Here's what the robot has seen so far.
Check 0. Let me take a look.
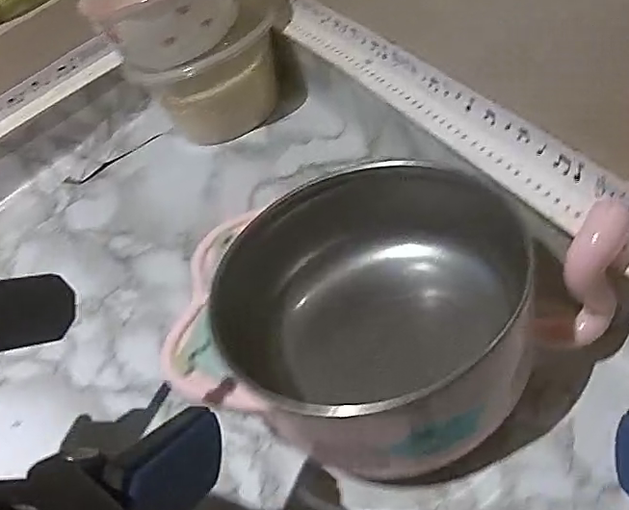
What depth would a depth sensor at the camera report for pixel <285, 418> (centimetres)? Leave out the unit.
23.4
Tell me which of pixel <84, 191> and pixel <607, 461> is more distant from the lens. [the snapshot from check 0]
pixel <84, 191>
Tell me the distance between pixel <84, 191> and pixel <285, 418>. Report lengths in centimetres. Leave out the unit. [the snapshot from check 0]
33.3
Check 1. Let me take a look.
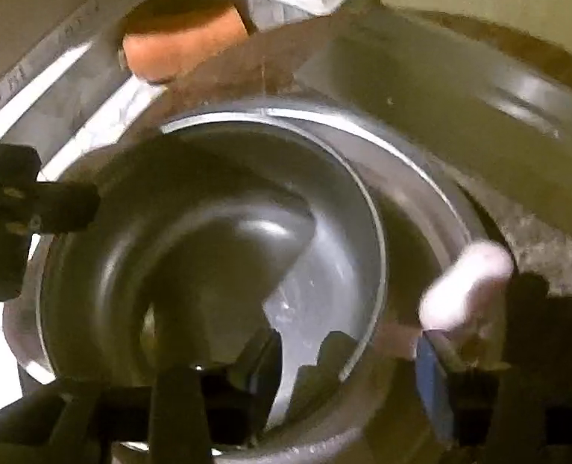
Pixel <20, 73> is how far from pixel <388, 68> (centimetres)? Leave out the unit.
24.7
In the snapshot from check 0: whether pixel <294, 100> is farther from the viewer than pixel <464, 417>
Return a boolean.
true
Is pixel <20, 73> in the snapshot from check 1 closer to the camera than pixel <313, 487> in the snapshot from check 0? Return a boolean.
false
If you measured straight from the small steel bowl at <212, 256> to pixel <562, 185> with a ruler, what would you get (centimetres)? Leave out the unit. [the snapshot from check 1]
18.8
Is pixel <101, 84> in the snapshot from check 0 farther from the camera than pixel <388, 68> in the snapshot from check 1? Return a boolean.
true
